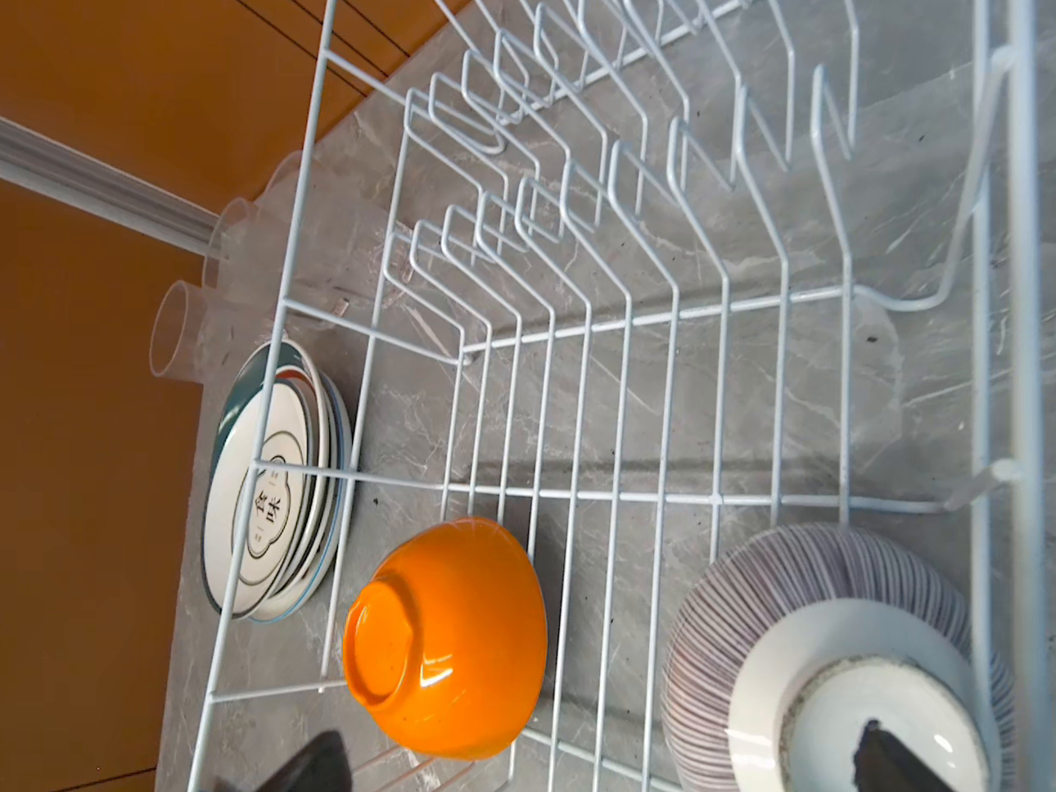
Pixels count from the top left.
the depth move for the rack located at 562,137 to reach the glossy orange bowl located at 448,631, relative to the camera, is closer
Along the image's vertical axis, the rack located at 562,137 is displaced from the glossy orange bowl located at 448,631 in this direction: up.
